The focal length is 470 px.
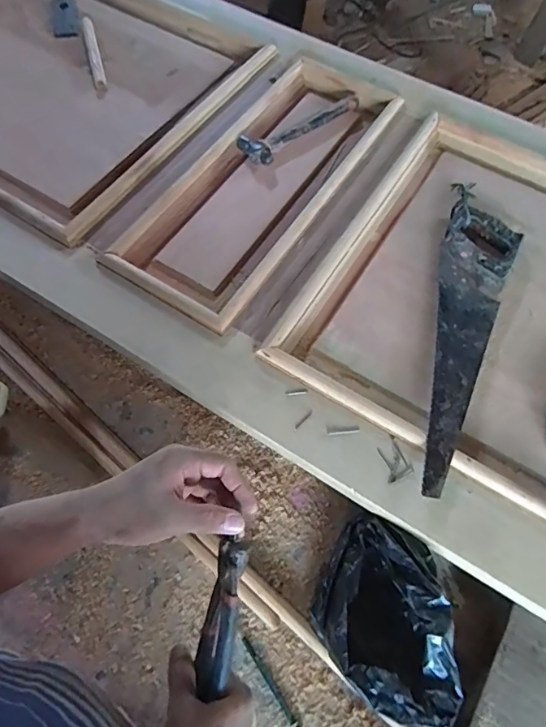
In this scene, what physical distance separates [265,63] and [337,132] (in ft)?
0.732

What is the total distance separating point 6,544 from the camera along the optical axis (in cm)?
37.1

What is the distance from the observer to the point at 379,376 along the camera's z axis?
2.057 feet

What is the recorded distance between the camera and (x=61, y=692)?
0.377 meters

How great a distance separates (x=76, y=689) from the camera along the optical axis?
1.306 feet

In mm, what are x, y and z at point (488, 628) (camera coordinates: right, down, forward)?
(254, 312, 552)

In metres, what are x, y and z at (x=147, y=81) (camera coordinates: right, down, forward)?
(-0.244, -0.548, 0.910)

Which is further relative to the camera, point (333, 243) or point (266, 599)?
point (333, 243)

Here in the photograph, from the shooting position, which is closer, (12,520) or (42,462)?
(12,520)

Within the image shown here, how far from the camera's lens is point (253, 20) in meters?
0.980

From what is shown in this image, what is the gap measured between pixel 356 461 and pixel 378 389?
0.345 feet

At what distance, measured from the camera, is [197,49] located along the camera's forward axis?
0.968 metres

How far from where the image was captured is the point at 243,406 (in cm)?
59.7

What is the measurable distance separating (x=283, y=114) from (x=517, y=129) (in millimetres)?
416

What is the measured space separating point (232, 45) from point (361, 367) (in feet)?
2.633

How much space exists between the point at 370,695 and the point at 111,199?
74.7 centimetres

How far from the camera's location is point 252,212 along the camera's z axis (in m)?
0.763

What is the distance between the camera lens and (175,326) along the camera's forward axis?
65.0cm

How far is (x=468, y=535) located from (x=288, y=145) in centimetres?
67.5

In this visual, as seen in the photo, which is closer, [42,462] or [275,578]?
[275,578]

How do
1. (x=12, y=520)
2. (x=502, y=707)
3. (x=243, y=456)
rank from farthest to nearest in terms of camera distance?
1. (x=243, y=456)
2. (x=502, y=707)
3. (x=12, y=520)

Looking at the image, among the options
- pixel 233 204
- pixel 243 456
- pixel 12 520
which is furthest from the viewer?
pixel 233 204

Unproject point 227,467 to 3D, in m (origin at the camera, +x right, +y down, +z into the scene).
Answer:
(-0.042, 0.097, 0.434)
